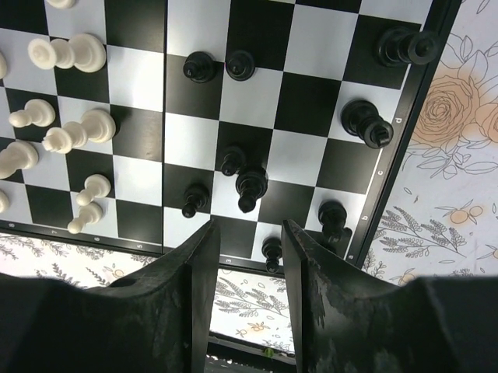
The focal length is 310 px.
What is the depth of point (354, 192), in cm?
18.8
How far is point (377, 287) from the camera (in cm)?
6.6
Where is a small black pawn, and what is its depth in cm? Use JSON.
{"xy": [196, 196], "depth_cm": 18.9}
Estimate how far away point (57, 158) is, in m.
0.194
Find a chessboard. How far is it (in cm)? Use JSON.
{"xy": [312, 47], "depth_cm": 15.6}
